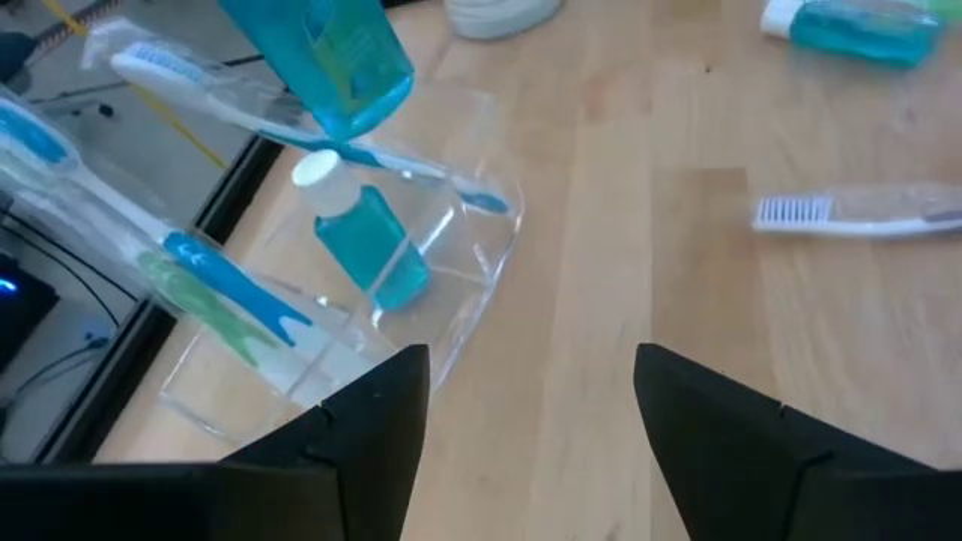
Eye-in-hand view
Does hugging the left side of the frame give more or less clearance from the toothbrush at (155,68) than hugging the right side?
less
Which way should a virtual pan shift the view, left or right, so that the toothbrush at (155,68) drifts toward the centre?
left
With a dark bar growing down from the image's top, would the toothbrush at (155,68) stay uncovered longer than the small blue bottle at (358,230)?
no
